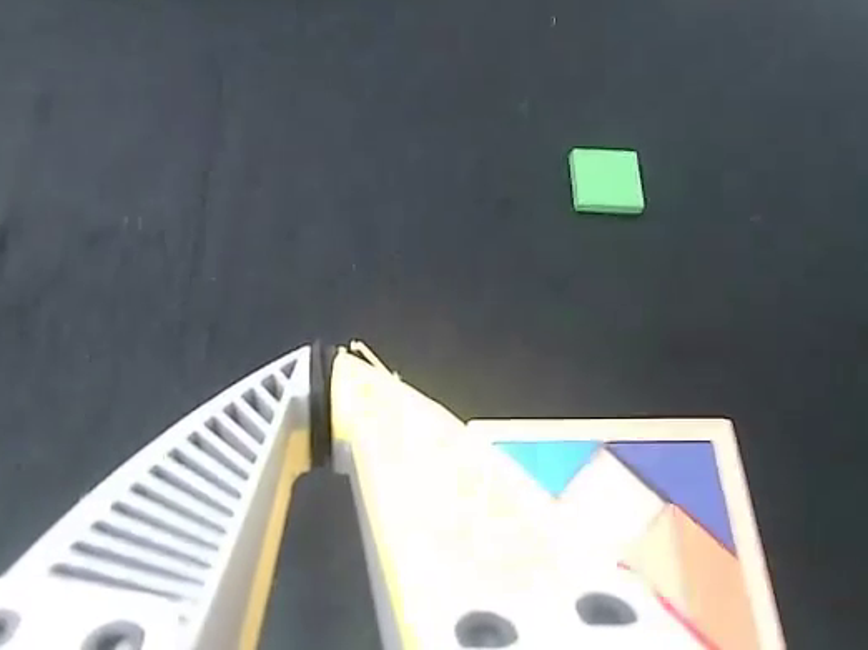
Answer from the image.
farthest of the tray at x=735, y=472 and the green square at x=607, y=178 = green square
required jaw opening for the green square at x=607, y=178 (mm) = 38
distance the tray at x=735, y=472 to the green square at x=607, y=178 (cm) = 15.9
